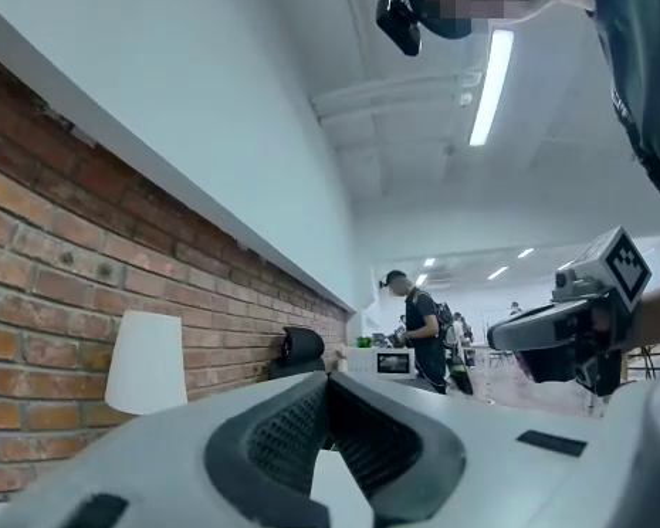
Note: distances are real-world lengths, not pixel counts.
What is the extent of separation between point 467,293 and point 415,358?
3.39m

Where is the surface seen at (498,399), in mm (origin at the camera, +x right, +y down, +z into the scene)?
(2719, 2159, 2573)

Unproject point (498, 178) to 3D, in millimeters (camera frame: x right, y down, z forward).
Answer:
(2732, -1396, 2835)

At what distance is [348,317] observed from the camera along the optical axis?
2.84 metres

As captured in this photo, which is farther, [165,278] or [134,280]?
[165,278]

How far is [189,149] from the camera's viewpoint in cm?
41.3

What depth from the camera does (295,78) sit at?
120.0 centimetres

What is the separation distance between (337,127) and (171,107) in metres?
2.08

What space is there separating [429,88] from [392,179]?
1.71 metres

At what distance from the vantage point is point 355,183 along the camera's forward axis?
303.0 centimetres

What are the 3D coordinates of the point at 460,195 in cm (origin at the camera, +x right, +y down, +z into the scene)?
(201.0, -106.5, 294.7)

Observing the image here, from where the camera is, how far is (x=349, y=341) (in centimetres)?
274.9

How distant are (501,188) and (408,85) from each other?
8.453ft

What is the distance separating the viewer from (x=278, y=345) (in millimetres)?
1024

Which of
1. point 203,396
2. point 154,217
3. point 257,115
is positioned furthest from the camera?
point 257,115

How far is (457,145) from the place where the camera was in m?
2.20

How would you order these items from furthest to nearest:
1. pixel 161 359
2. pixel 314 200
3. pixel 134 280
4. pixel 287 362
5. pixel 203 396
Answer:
pixel 314 200, pixel 287 362, pixel 203 396, pixel 134 280, pixel 161 359

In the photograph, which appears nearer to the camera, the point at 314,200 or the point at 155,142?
the point at 155,142

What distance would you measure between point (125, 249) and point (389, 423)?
58.3cm

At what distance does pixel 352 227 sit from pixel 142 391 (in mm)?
3045

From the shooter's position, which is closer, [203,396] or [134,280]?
[134,280]

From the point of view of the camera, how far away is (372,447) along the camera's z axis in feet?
0.24

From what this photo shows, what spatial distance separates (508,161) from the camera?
2.48m
